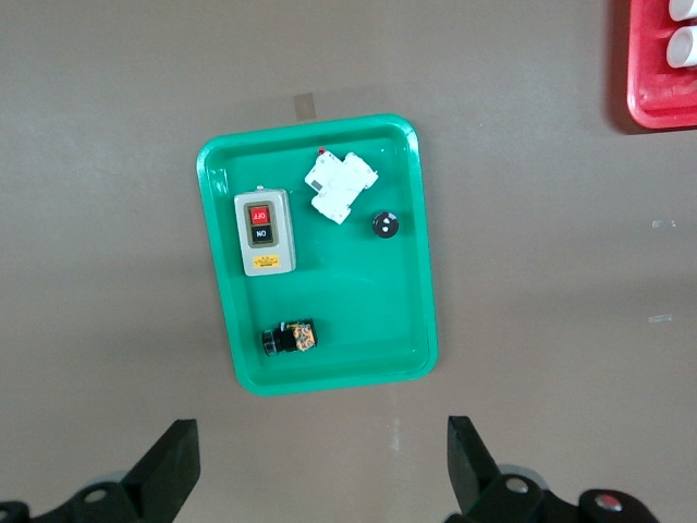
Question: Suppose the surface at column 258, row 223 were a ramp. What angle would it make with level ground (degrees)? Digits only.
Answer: 5

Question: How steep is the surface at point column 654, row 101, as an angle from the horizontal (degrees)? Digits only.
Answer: 2

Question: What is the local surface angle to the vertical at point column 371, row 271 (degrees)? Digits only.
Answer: 89

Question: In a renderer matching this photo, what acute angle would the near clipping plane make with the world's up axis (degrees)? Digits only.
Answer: 79

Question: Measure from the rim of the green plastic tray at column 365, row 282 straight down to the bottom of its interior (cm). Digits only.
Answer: 3.1

